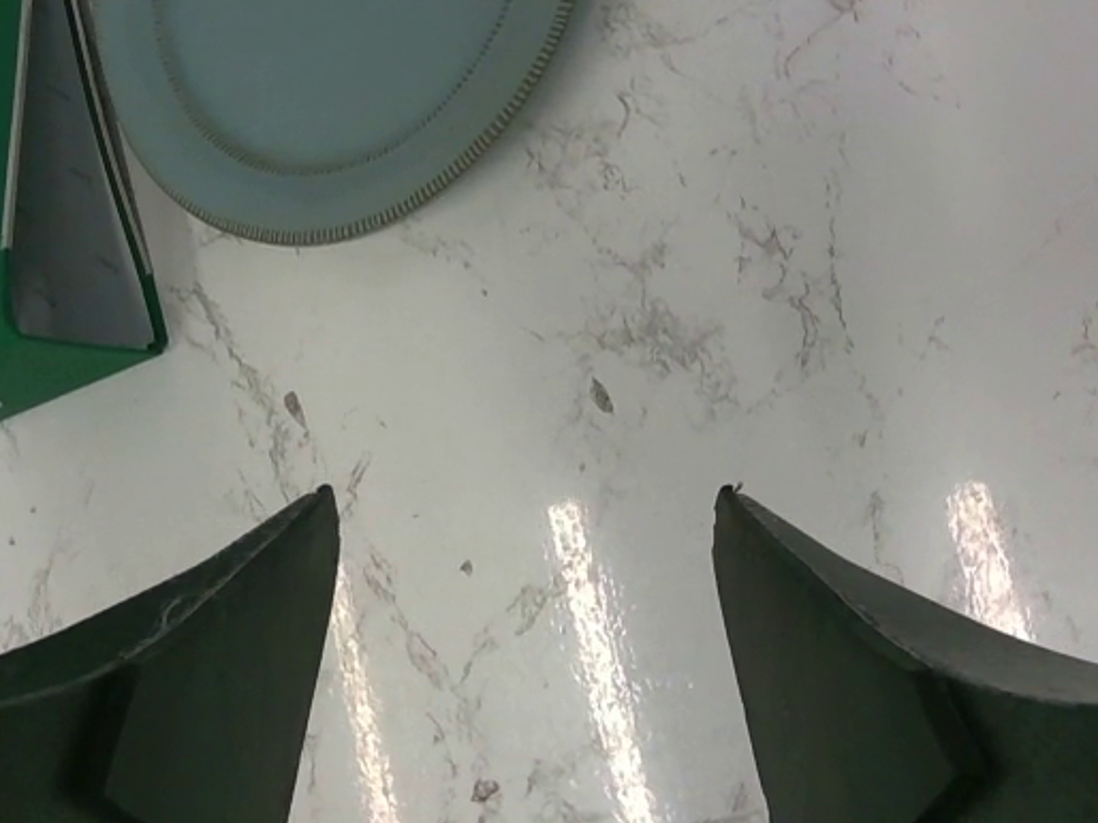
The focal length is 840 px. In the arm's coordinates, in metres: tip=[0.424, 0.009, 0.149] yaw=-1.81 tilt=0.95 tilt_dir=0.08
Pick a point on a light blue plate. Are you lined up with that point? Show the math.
Light blue plate: at (321, 43)
Going straight down, the gripper lands at: (689, 469)
Offset right in the picture ≈ -0.131 m
Offset up in the picture ≈ 0.155 m
Picture right, in the arm's axes = (cos(yaw), sin(yaw)) = (cos(-1.81), sin(-1.81)) = (-0.237, -0.972)
Picture up, in the arm's axes = (-sin(yaw), cos(yaw)) = (0.972, -0.237)
Move = offset right × picture right + offset up × picture up = -0.131 × (-0.237, -0.972) + 0.155 × (0.972, -0.237) = (0.182, 0.091) m
Goal = tip + move = (0.424, 0.009) + (0.182, 0.091) = (0.606, 0.100) m
Distance to move = √(0.182² + 0.091²) = 0.203 m
Lined up (within 0.02 m)? 0.203 ≥ 0.02, so no
